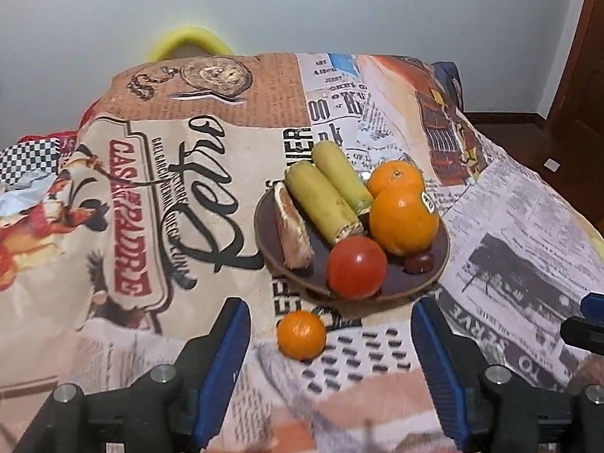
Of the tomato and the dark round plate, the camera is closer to the tomato.
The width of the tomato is 4.5 cm.
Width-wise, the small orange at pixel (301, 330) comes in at 3.6 cm.
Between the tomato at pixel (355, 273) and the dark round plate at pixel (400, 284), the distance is 6.7 cm.
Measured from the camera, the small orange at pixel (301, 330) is 24.6 cm away.
